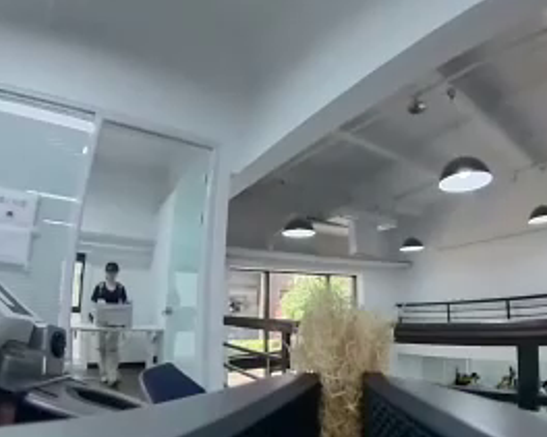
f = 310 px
- Taking the surface at (x=193, y=384) as the reference, how far behind it is the surface at (x=148, y=102) in depth? Answer in a sentence.
- It's 3.6 feet deeper.
- Taking the surface at (x=539, y=125) as the reference, how far behind it is the surface at (x=340, y=170) in depth? Answer in a sentence.
- It's 7.3 feet deeper.
- Taking the surface at (x=359, y=25) as the reference, how far behind it is the surface at (x=307, y=123) in depth? Answer in a sentence.
- It's 1.1 feet deeper.
- Taking the sponge at (x=344, y=348) as the reference, how far behind it is the surface at (x=220, y=206) in depth? Answer in a sentence.
- It's 8.7 feet deeper.
- The surface at (x=220, y=206) from the sponge at (x=344, y=348), distance? Tell me briefly.
- roughly 8.9 feet
